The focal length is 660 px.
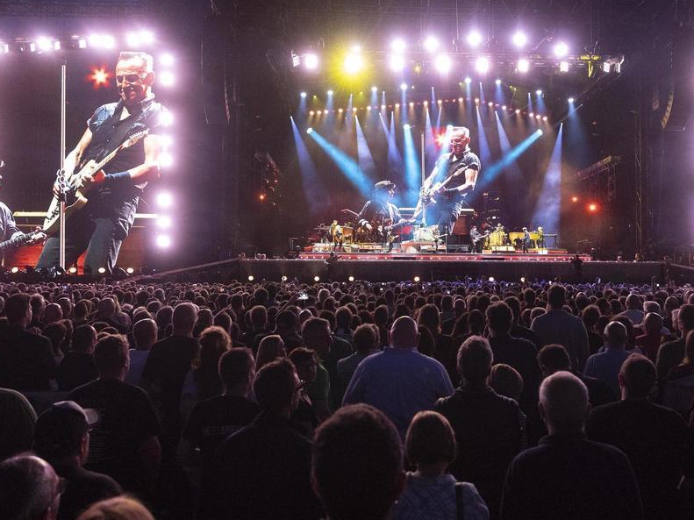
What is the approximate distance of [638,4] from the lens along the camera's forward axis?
2029 cm

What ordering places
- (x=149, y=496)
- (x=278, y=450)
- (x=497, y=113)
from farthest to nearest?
(x=497, y=113)
(x=149, y=496)
(x=278, y=450)

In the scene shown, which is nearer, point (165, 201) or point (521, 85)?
point (165, 201)

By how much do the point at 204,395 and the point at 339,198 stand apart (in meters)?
29.0

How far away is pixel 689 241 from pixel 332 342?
17.8 meters

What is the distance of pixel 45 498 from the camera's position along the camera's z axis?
179 cm

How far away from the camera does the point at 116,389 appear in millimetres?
3564

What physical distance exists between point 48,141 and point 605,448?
2387cm

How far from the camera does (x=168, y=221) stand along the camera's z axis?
20.0 metres

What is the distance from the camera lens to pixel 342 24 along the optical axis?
73.6 ft

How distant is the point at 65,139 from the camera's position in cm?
2247

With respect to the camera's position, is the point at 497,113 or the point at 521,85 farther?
the point at 497,113

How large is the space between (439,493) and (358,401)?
1.76 m

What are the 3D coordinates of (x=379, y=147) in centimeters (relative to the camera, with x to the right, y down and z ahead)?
(163, -558, 3249)

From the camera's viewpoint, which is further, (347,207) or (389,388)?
(347,207)

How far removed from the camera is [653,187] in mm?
20467

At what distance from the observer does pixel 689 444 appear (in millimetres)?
3146

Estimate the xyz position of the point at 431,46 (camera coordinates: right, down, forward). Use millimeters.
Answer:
(2535, -6395, 19464)

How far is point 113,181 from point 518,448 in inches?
772

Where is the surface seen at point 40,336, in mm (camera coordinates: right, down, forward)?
(-2429, 606, 5437)

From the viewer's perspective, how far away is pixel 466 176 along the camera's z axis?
26.8 metres

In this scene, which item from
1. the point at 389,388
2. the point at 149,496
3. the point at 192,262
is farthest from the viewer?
the point at 192,262

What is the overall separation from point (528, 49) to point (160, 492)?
2073cm
